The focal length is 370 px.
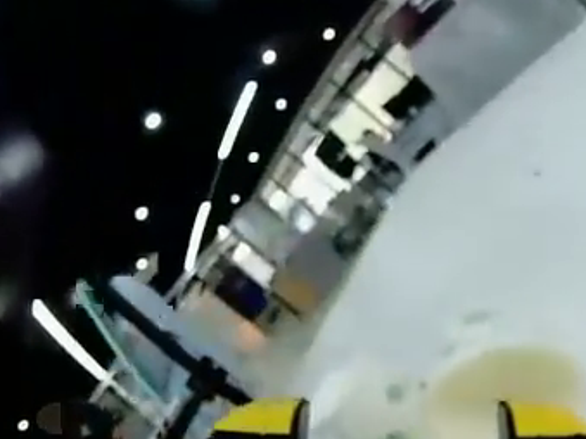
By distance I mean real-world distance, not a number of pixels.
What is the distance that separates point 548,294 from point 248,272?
17.775 feet

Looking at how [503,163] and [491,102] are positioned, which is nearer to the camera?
[503,163]

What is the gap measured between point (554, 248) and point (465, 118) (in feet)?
2.589

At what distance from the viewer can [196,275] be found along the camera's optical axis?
5705 mm

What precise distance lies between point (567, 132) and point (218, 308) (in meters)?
5.614

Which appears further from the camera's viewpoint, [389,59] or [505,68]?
[389,59]

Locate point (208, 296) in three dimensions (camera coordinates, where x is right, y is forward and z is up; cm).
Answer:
(-136.9, 559.3, -116.0)

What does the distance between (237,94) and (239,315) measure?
320.6cm

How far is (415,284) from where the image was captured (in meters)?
0.416

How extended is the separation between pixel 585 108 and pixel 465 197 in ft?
0.693

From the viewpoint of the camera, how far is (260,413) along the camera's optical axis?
0.312 ft

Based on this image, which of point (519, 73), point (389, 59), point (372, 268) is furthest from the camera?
point (389, 59)

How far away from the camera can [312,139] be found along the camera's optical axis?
5397 mm

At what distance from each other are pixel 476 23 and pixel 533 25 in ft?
0.495

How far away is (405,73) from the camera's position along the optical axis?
4.822m

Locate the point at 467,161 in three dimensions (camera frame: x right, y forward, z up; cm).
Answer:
(30.8, 60.0, 10.9)

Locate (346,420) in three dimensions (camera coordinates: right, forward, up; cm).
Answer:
(2.1, 15.5, -9.6)

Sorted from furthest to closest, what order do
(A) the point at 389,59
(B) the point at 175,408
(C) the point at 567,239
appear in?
(A) the point at 389,59 > (B) the point at 175,408 > (C) the point at 567,239

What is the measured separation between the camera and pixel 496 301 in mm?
237

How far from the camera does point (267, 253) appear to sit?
17.669ft

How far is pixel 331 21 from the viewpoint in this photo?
442.0cm

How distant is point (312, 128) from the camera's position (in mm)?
5406

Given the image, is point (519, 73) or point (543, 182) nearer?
point (543, 182)
